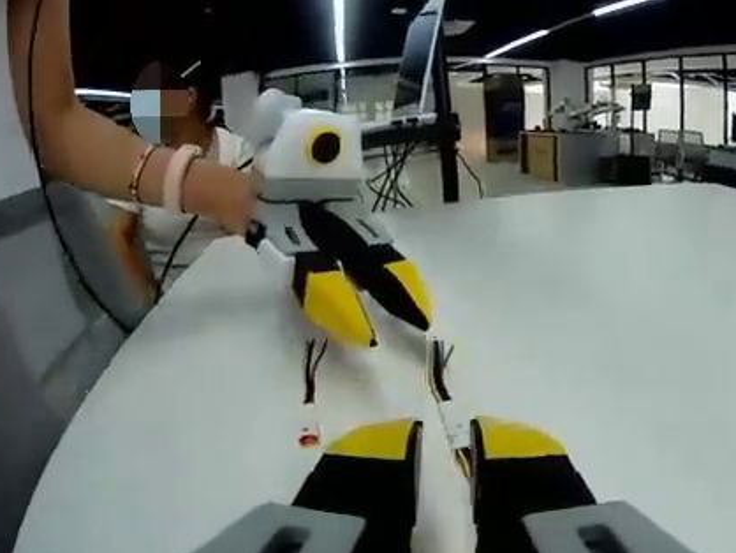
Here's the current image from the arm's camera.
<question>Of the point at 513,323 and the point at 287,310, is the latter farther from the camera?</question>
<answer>yes</answer>
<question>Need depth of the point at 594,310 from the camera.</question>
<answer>0.249 m</answer>
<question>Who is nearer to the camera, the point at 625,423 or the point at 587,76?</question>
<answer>the point at 625,423</answer>
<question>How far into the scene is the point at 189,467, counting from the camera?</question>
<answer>0.164 m</answer>
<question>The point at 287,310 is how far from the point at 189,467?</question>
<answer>0.182 m</answer>
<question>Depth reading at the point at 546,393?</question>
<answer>0.182 m</answer>
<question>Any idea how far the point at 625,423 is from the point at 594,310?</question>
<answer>0.126 m</answer>
